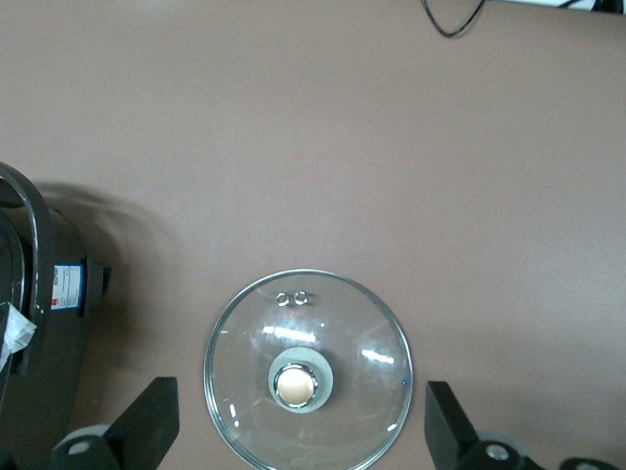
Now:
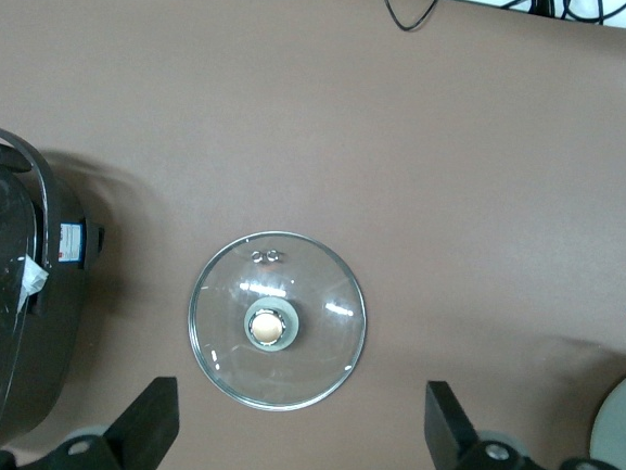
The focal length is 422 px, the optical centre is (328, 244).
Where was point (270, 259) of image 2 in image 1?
[298, 303]
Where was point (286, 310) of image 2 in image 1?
[318, 364]
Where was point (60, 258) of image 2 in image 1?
[53, 306]
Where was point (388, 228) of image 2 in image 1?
[436, 263]
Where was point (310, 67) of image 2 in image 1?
[341, 82]
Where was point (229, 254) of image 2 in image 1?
[250, 296]
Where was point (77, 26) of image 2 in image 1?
[87, 49]
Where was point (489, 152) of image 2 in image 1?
[554, 171]
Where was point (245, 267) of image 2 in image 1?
[269, 311]
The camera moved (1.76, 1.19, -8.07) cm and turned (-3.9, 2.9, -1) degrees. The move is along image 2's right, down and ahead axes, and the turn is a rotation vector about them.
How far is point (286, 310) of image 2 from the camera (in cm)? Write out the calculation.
Match in image 1: (318, 364)
Lens distortion: small
Corrected for the turn = (318, 364) rotated by (3.9, -2.9, 1) degrees = (295, 333)
Disparity in y = 333 - 310 = 23 px
Pixels from centre = 333 - 244 = 89 px
Depth = (focal length × move down - pixels from centre × move ahead) / disparity = (422 × 1.19 - 89 × (-8.07)) / 23 = (502.18 - (-718.23)) / 23 = 1220.41 / 23 = 53.1 cm
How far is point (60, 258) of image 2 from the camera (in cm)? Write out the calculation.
Match in image 1: (53, 306)
Lens distortion: small
Corrected for the turn = (53, 306) rotated by (3.9, -2.9, 1) degrees = (23, 273)
Disparity in x = 23 - 60 = -37 px
Pixels from centre = 23 - 328 = -305 px
Depth = (focal length × move right - pixels from centre × move ahead) / disparity = (422 × 1.76 - (-305) × (-8.07)) / (-37) = (742.72 - 2461.35) / (-37) = -1718.63 / (-37) = 46.4 cm
